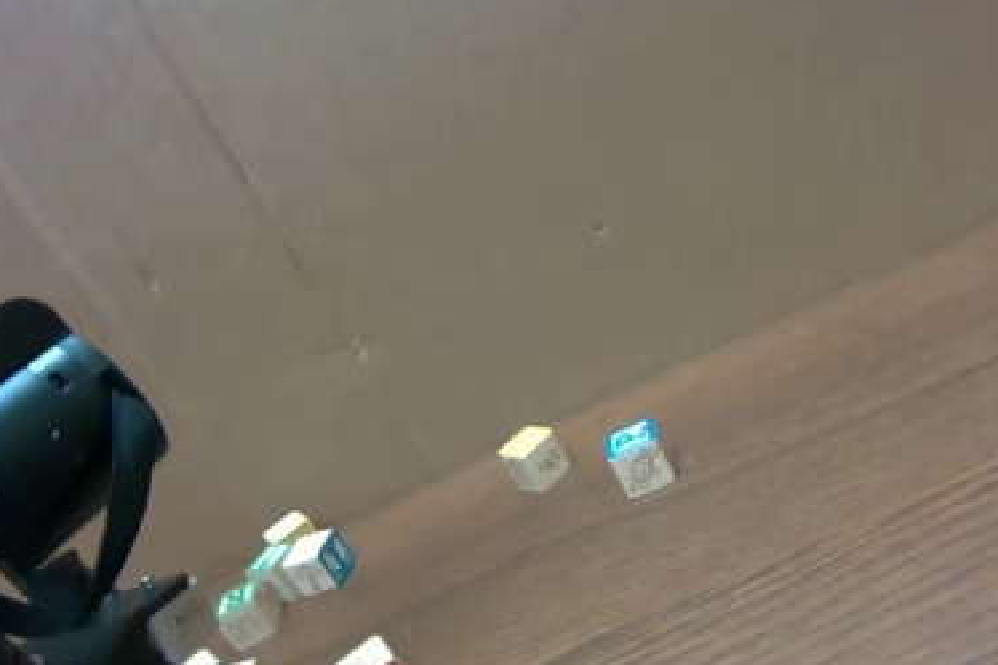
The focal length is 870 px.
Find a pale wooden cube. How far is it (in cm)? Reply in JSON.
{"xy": [246, 612], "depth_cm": 55.7}
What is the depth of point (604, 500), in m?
0.52
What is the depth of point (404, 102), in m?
0.56
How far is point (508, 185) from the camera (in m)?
0.58
